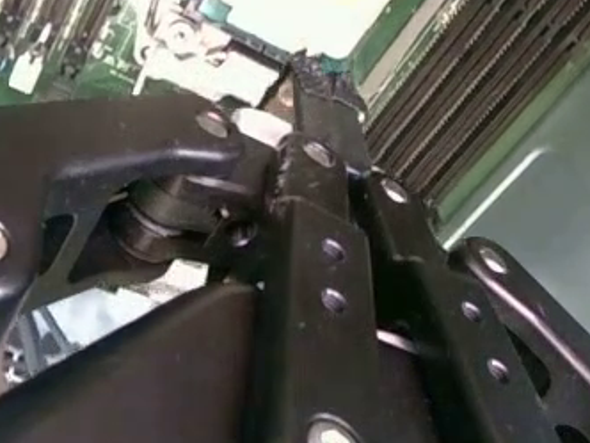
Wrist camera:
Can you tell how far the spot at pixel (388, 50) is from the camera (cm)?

Approx. 20.6cm

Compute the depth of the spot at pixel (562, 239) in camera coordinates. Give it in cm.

Approx. 20.5cm

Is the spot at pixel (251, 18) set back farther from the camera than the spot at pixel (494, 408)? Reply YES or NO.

YES

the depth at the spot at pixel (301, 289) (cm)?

Approx. 8.3cm

